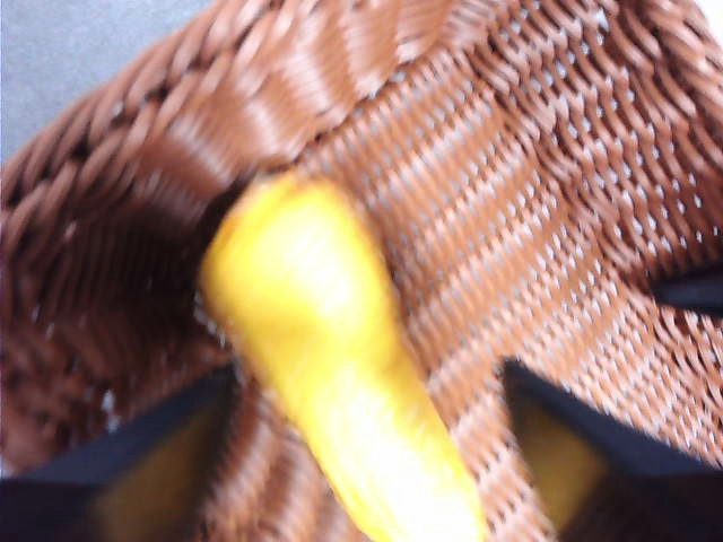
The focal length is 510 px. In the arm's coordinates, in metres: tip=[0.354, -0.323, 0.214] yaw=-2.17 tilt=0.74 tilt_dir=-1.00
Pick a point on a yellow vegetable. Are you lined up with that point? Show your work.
Yellow vegetable: pixel (327, 373)
Spot straight below the gripper: (300, 398)
Error right in the picture ≈ 0.009 m
Error up in the picture ≈ 0.010 m
Picture right, in the arm's axes = (cos(yaw), sin(yaw)) = (cos(-2.17), sin(-2.17)) = (-0.564, -0.826)
Picture up, in the arm's axes = (-sin(yaw), cos(yaw)) = (0.826, -0.564)
Move = error right · picture right + error up · picture up = 0.009 · (-0.564, -0.826) + 0.010 · (0.826, -0.564) = (0.003, -0.013) m
New position = tip + move = (0.354, -0.323) + (0.003, -0.013) = (0.357, -0.336) m
Length of the move = √(0.003² + (-0.013)²) = 0.013 m
Lined up (within 0.02 m)? 0.013 < 0.02, so yes
